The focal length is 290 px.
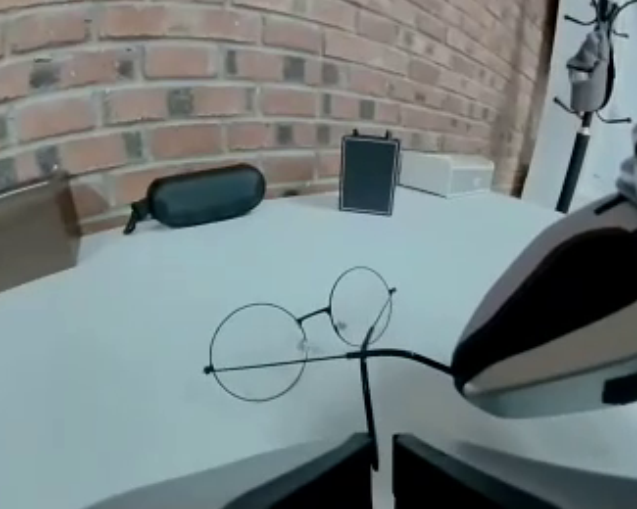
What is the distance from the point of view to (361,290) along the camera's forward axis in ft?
0.855

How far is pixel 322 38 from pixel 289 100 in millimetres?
136

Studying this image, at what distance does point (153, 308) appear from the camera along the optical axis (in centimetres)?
23.7

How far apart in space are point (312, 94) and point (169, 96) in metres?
0.248

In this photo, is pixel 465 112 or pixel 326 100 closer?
pixel 326 100

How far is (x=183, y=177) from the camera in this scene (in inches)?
15.38

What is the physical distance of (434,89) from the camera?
694 millimetres

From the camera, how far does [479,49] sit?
28.83 inches

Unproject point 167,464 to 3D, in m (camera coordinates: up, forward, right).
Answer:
(-0.098, 0.120, -0.078)

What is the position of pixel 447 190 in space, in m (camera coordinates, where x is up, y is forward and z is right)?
(0.146, 0.602, 0.276)

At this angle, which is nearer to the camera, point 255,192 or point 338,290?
point 338,290

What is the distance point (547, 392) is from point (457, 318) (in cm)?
15.6

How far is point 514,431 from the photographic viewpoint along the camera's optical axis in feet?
0.409

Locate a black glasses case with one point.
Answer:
[204, 194]

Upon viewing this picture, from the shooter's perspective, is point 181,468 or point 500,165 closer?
point 181,468

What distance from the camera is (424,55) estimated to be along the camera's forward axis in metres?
0.634

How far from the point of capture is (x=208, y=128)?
1.496ft

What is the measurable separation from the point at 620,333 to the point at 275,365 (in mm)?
178
